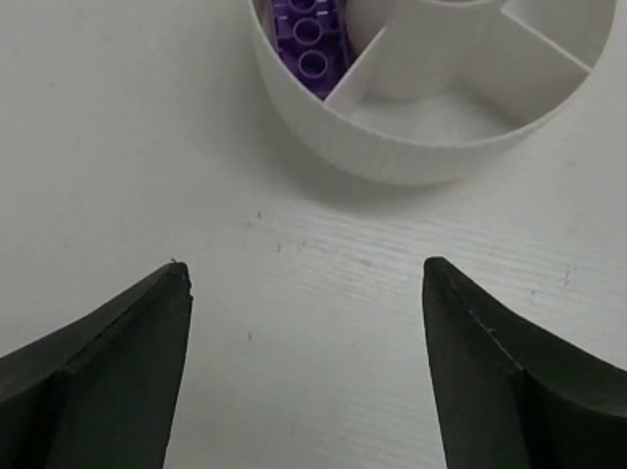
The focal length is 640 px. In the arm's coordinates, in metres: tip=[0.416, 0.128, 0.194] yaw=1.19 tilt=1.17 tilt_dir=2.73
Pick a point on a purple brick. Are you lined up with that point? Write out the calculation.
Purple brick: pixel (313, 45)
Where the gripper would land, going straight down: (300, 330)
Error right in the picture ~ 0.006 m
Error up in the picture ~ 0.120 m
Picture right, in the arm's axes = (cos(yaw), sin(yaw)) = (cos(1.19), sin(1.19)) = (0.372, 0.928)
Picture up, in the arm's axes = (-sin(yaw), cos(yaw)) = (-0.928, 0.372)
Move = error right * picture right + error up * picture up = 0.006 * (0.372, 0.928) + 0.120 * (-0.928, 0.372) = (-0.109, 0.050) m
New position = tip + move = (0.416, 0.128) + (-0.109, 0.050) = (0.307, 0.178) m
Distance to move = sqrt((-0.109)**2 + 0.050**2) = 0.120 m
Lined up (within 0.02 m)? 0.120 >= 0.02, so no
